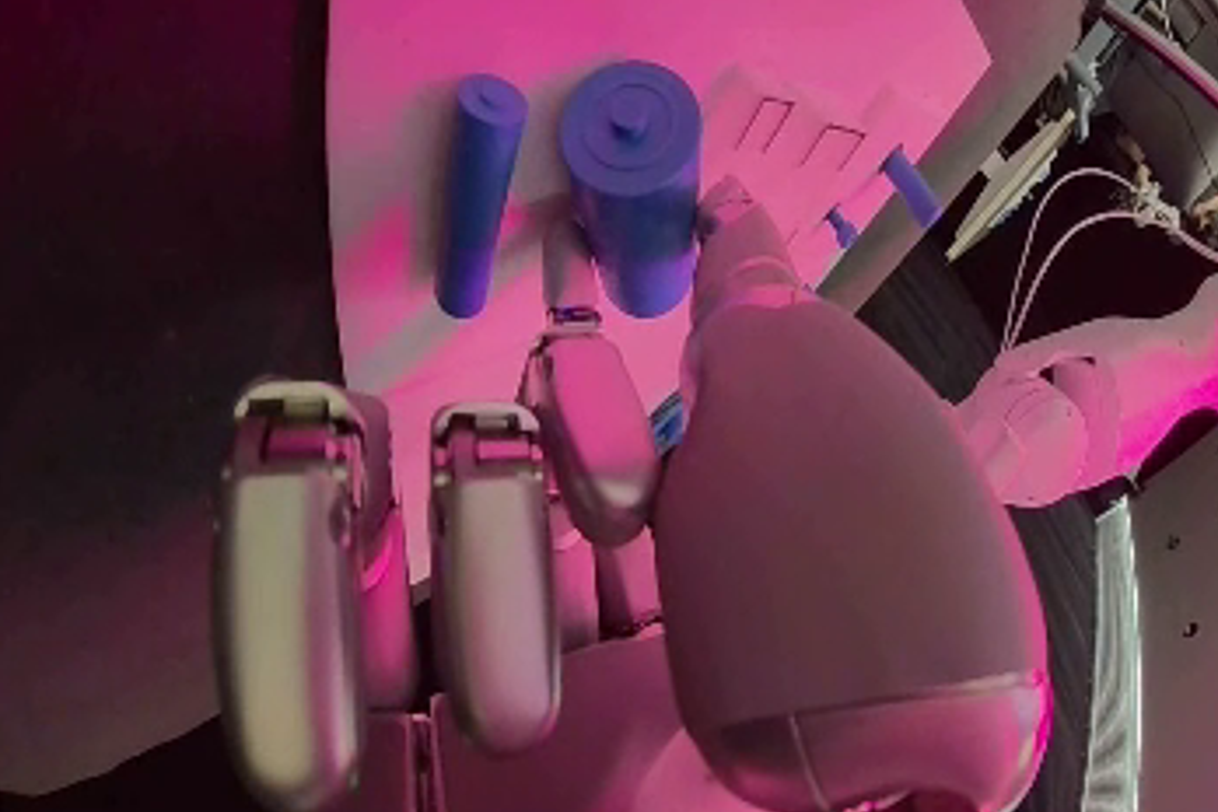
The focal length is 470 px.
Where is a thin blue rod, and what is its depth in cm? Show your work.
Position in the image: (474, 190)
Opposite edges: (455, 317), (495, 78)
Apparent size = sqrt((495 - 455)**2 + (317 - 78)**2) = 242 px
Physical size ~ 4.8 cm
Depth = focal length * physical size / apparent size = 470 * 4.8 / 242 = 9.3 cm
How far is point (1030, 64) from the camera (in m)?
0.37
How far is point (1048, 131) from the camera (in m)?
1.19
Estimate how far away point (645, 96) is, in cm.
10.4
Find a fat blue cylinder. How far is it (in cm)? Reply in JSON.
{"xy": [638, 169], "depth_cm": 10.1}
